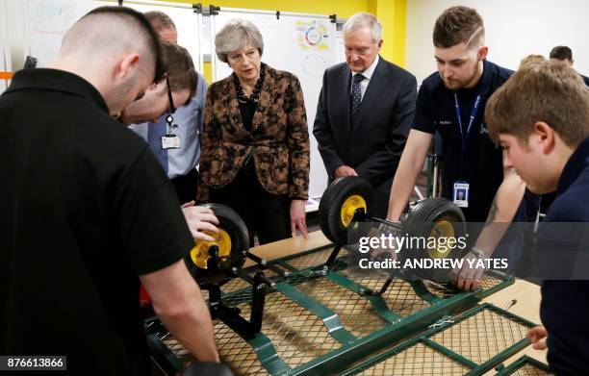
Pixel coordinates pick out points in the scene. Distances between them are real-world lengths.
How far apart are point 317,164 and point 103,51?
4.44m

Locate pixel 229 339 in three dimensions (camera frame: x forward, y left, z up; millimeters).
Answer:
(1463, 206, -482)

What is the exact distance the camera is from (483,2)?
5652 mm

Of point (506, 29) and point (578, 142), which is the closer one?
point (578, 142)

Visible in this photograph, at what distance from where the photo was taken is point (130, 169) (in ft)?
2.77

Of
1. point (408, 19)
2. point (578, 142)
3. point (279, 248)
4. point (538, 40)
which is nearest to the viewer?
point (578, 142)

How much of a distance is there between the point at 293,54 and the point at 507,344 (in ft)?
13.6

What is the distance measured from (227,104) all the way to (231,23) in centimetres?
40

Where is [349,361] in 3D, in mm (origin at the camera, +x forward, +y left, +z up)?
(1338, -160, -502)

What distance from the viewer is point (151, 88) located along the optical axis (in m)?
1.58

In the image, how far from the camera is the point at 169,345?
142cm

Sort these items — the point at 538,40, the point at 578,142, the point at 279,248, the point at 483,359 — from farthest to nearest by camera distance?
the point at 538,40 > the point at 279,248 > the point at 483,359 > the point at 578,142

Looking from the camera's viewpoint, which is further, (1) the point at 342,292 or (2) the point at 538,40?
(2) the point at 538,40

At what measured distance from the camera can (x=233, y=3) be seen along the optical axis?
4.90m

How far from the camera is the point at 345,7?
5.84m

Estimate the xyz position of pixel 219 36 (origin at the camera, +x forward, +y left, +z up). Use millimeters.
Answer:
(2322, 375, 765)

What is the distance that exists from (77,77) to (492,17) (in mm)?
5812

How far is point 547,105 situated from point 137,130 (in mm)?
1914

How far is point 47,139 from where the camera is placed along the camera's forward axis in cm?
83

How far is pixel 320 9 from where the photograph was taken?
558cm

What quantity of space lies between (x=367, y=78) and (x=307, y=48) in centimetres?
249

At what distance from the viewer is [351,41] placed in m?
2.68

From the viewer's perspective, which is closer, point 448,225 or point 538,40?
point 448,225
